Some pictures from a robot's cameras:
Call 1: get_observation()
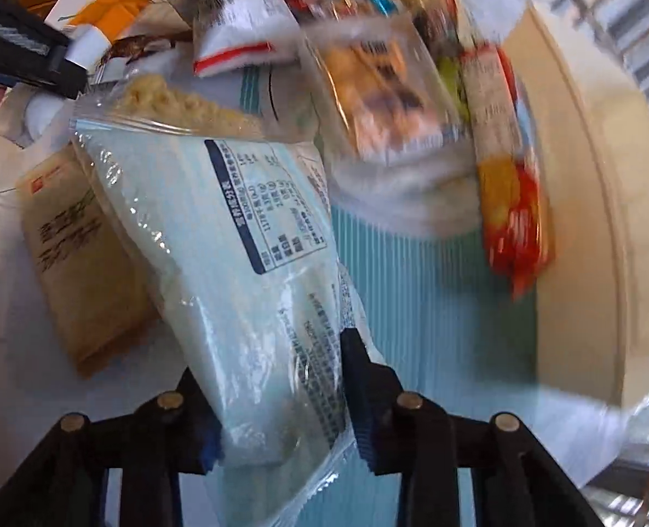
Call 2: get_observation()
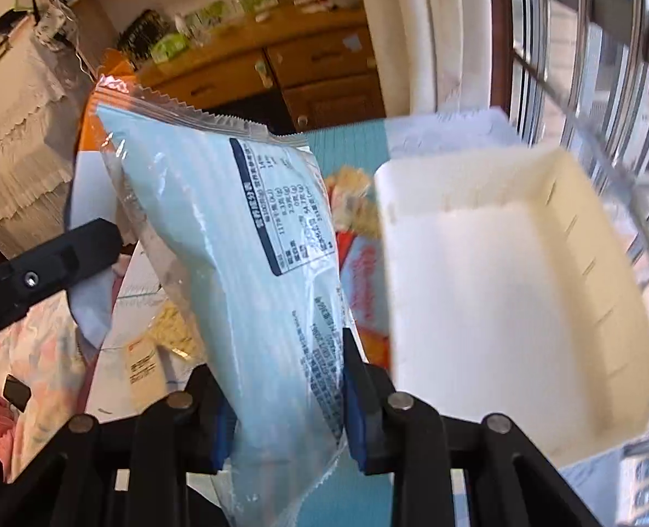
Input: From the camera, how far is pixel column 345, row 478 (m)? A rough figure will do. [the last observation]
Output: 0.26
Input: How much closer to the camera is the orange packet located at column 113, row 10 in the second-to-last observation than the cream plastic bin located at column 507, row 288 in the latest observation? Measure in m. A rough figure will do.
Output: 0.20
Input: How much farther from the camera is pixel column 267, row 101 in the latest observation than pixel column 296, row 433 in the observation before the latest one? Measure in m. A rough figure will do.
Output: 0.89
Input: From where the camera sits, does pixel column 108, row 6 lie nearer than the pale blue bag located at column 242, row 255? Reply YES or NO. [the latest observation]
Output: NO.
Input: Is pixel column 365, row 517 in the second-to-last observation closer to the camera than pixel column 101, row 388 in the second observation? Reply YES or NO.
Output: YES.
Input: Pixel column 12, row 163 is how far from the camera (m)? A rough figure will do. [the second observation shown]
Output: 1.01
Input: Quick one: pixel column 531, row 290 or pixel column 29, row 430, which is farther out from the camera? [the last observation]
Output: pixel column 29, row 430
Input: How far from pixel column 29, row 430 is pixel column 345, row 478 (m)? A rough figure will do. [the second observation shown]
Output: 0.72
